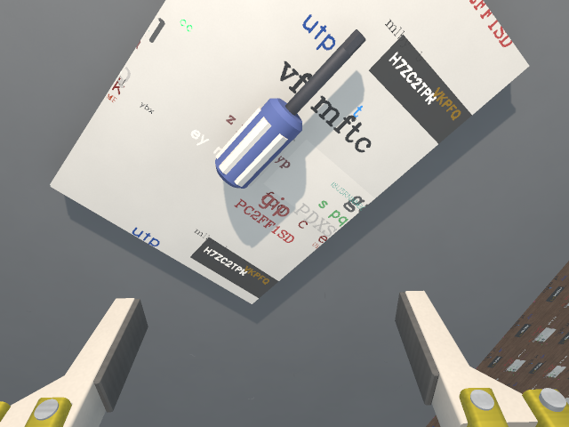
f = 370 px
Is the tool tip closer to the screwdriver at (276, 125) or the book at (338, 146)?
The screwdriver

If we only count the gripper's forward direction, how far is the spot at pixel (503, 45) from the fingertips? (Unit: cm)
12.6cm

How far must I push the gripper forward so the fingertips line up with the spot at pixel (267, 357)? (Unit: cm)
15.3cm

From the fingertips, how far forward (along the gripper axis) is the spot at pixel (179, 7)? (Unit: cm)
12.0cm

left/right distance from the fingertips to the spot at pixel (267, 357)
(Unit: cm)
1.1cm to the left

what's the in-plane offset to the spot at pixel (179, 7) from the tool tip's line
(Unit: cm)
4.7cm to the left / 8.2cm up

